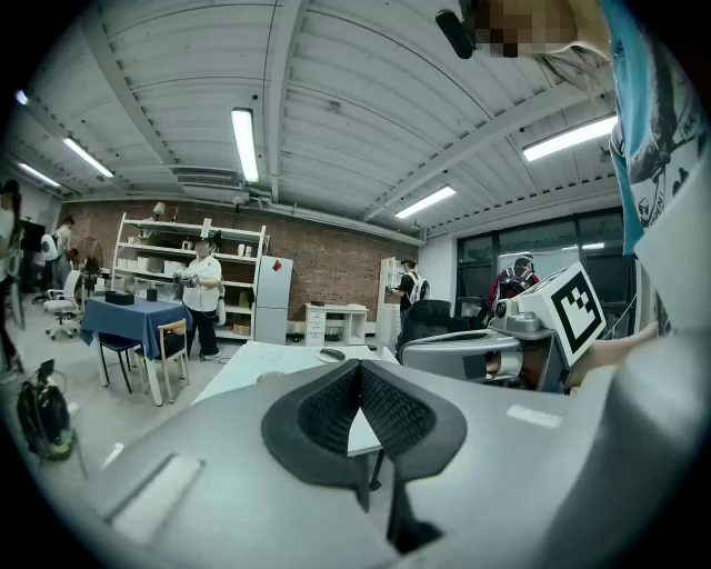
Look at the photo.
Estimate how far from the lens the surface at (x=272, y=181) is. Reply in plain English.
In camera coordinates, the surface at (x=272, y=181) has a depth of 89.1 inches.
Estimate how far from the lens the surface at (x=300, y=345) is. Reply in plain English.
In camera coordinates, the surface at (x=300, y=345) has a depth of 110.5 inches.
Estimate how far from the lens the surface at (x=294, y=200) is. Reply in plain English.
In camera coordinates, the surface at (x=294, y=200) has a depth of 126.3 inches.
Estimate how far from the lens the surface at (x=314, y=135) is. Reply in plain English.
In camera coordinates, the surface at (x=314, y=135) has a depth of 62.7 inches.
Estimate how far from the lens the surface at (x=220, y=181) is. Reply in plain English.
In camera coordinates, the surface at (x=220, y=181) has a depth of 79.6 inches.
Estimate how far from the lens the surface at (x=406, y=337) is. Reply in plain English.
In camera coordinates, the surface at (x=406, y=337) has a depth of 47.4 inches.
